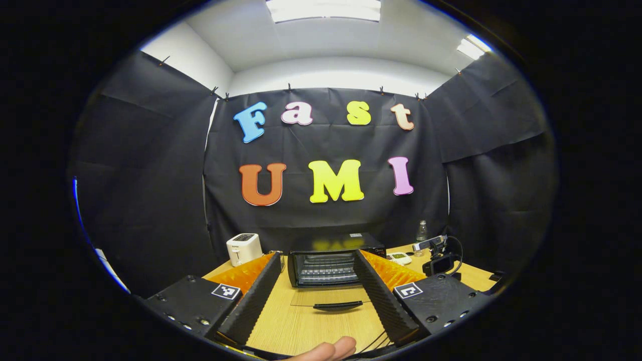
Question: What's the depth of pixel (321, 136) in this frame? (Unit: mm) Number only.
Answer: 975

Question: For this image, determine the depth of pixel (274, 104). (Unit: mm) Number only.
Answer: 991

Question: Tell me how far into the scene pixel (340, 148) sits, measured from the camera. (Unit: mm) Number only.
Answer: 969

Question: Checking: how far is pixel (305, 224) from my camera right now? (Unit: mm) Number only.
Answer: 883

